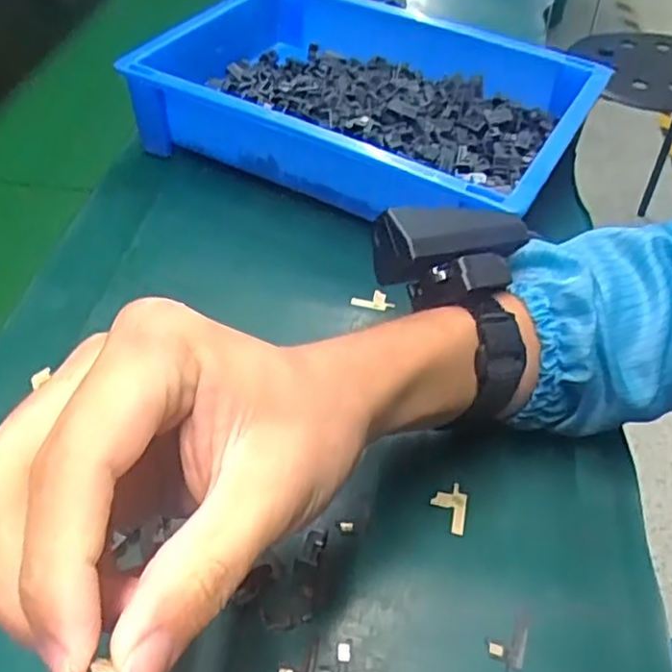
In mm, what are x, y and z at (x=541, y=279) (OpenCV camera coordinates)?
(99, -27, 327)

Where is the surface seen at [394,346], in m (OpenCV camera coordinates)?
(0.023, 0.004, 0.270)

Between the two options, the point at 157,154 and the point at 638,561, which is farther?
the point at 157,154

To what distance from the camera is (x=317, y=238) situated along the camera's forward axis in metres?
0.47

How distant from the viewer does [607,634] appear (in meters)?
0.30

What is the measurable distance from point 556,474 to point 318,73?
372 mm

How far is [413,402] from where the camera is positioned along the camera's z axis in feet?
0.90

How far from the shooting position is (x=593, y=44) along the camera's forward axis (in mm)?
1274

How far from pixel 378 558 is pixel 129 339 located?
185 mm

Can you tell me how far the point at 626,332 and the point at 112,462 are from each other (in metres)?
0.26

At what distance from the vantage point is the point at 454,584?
1.026 ft

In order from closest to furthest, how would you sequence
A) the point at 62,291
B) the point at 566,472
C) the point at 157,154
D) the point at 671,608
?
the point at 566,472 → the point at 62,291 → the point at 157,154 → the point at 671,608

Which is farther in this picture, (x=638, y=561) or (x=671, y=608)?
(x=671, y=608)

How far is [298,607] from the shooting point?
30.1 cm

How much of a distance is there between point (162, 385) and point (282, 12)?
1.681 ft

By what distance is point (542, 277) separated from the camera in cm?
32.9

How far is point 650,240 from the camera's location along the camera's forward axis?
344 mm

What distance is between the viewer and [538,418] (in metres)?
0.33

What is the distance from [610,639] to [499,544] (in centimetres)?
6.0

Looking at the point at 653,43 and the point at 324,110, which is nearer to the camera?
the point at 324,110

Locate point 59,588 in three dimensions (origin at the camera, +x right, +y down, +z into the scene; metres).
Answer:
(-0.062, 0.056, 0.154)

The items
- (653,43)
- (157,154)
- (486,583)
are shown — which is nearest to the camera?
(486,583)

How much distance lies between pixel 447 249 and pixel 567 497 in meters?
0.15
